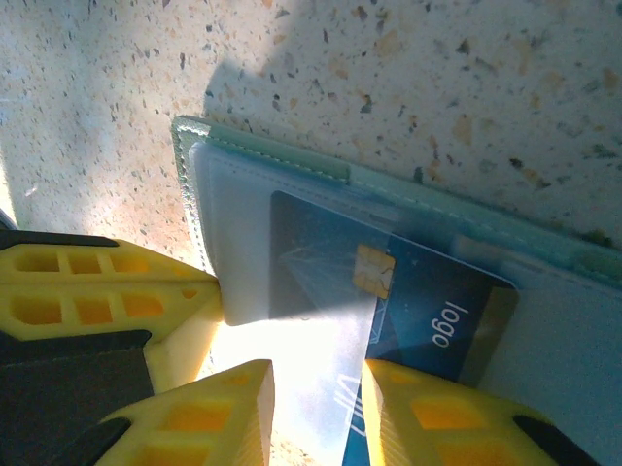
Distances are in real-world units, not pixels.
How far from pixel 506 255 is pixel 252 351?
8.8 centimetres

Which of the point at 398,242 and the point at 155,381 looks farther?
the point at 155,381

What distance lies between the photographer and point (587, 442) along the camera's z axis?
0.07 metres

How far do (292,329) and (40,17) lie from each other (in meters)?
0.15

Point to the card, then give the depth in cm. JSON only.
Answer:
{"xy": [437, 301], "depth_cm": 7.2}

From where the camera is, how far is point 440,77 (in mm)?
64

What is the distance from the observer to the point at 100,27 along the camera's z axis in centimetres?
12.2

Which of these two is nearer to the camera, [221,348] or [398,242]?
[398,242]

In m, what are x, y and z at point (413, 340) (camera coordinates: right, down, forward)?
(0.021, 0.022, 0.079)

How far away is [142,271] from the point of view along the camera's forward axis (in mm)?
119

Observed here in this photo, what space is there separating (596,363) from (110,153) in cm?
16.6

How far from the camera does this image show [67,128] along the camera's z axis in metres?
0.17

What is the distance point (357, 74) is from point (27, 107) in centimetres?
19.5

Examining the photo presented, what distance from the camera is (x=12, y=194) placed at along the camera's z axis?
0.28 meters

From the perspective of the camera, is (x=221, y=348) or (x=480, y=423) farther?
(x=221, y=348)

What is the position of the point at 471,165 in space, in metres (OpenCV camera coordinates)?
(0.028, -0.013, 0.067)

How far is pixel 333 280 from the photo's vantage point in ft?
0.29

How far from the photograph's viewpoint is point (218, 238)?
0.364ft
